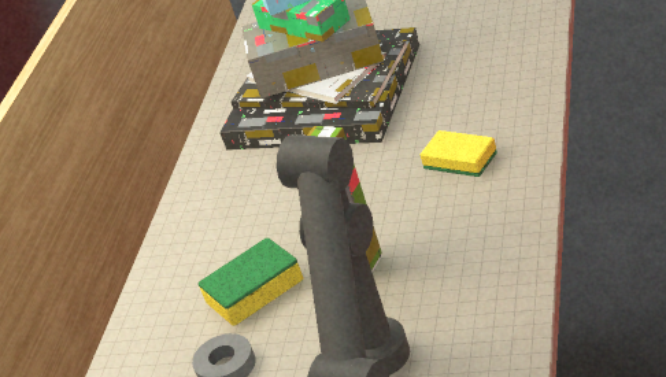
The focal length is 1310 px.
As the crow flies, the box @ (309, 56) to the spot at (446, 143) is 0.25 meters.
Measured from the camera, the box @ (309, 56) is 1.86 meters away.
The spot at (446, 143) lies at roughly 1.74 meters from the camera.
Relative to the camera, the spot at (524, 193) sits at a depth of 1.65 meters.
The spot at (255, 141) is at a depth of 1.88 meters.
As for the spot at (262, 167) and the spot at (333, 261), the farther away is the spot at (262, 167).
The photo places the spot at (291, 128) at a depth of 1.85 meters.
From the viewpoint of this photo, the spot at (269, 125) is 1.87 meters away.
